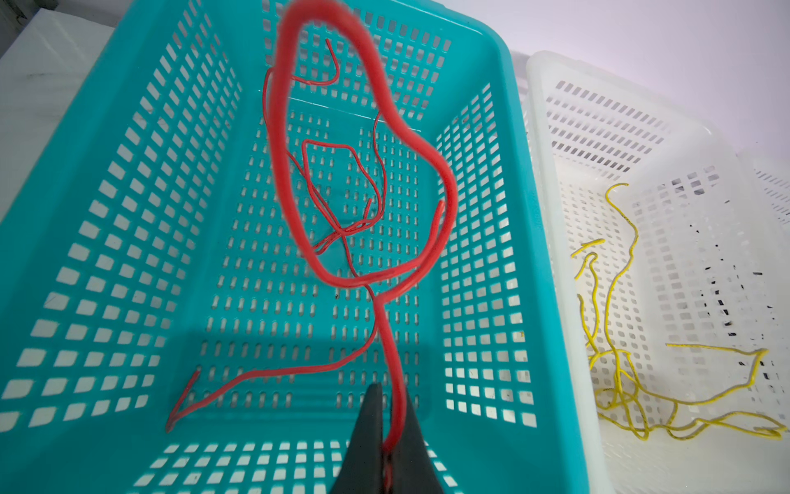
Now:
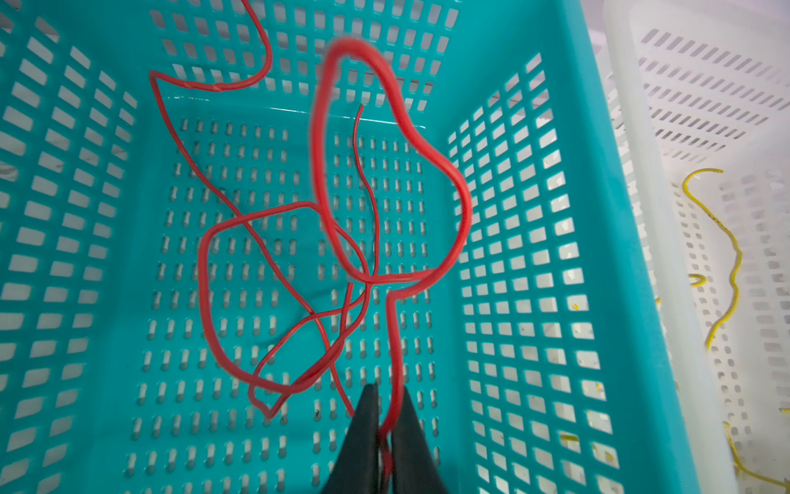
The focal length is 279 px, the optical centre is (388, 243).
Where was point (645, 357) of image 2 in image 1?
[530, 223]
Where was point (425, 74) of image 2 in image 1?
[423, 95]
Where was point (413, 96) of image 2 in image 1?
[414, 109]
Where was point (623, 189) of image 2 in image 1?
[526, 148]
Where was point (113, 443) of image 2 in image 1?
[206, 287]
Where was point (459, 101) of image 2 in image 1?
[444, 113]
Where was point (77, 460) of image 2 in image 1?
[187, 288]
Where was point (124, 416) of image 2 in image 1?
[214, 272]
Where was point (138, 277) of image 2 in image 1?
[230, 192]
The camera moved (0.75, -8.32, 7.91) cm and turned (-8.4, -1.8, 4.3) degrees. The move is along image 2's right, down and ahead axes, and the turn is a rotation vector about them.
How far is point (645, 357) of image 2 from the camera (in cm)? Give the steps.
Match in image 1: (530, 223)
Lens distortion: small
Corrected for the turn = (530, 223) rotated by (8.4, 1.8, -4.3) degrees = (541, 169)
Parallax in y = 169 - 357 = -188 px
Pixels from centre = 169 - 243 = -74 px
Depth = (focal length * move down - pixels from centre * move ahead) / parallax = (279 * (-8.32) - (-74) * 7.91) / (-188) = (-2321.28 - (-585.34)) / (-188) = -1735.94 / (-188) = 9.2 cm
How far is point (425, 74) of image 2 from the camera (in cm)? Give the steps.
Match in image 1: (423, 95)
Lens distortion: small, but non-square pixels can throw off triangulation
Depth by eye: about 18.5 cm
